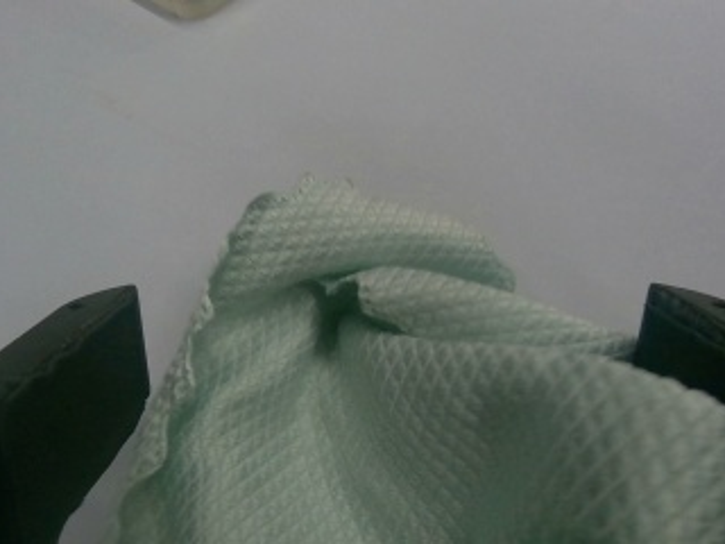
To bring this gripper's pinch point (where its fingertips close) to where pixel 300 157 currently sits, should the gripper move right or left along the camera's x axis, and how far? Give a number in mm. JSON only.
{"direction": "left", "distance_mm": 24}

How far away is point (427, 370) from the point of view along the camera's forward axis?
0.082 m

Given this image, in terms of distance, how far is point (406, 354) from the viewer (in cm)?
8.6

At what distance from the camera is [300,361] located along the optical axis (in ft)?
0.312

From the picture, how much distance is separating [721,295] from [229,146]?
147mm

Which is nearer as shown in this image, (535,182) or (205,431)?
(205,431)

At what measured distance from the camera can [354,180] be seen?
0.148 meters

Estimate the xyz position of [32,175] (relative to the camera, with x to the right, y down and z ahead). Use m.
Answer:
(-0.096, -0.028, 0.139)

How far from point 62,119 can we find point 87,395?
0.384 ft

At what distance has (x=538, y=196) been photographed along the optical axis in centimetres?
15.0

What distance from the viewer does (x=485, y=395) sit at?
76 mm

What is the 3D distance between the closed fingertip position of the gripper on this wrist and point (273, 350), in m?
0.030

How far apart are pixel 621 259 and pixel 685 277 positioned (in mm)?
18

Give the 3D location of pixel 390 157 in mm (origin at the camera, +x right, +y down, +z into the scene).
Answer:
(9, -35, 153)

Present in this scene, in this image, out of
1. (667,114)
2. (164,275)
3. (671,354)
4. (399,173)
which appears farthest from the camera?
(667,114)

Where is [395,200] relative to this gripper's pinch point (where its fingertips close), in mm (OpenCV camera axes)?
(5, -27, 33)

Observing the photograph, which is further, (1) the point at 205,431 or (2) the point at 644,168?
(2) the point at 644,168

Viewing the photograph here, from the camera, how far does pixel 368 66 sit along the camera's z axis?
17.1cm

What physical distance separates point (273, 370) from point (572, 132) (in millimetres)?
129

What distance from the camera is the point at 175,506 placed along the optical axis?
3.21 inches

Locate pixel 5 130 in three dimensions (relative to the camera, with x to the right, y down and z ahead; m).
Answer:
(-0.110, -0.044, 0.146)

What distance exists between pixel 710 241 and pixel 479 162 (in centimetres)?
7.0

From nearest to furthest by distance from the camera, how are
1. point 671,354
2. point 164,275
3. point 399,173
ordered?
point 671,354 → point 164,275 → point 399,173

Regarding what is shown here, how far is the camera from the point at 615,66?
7.08 inches

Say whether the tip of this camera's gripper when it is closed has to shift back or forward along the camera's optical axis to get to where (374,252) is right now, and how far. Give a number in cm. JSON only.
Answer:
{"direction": "back", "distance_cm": 2.1}

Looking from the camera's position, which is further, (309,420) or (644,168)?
(644,168)
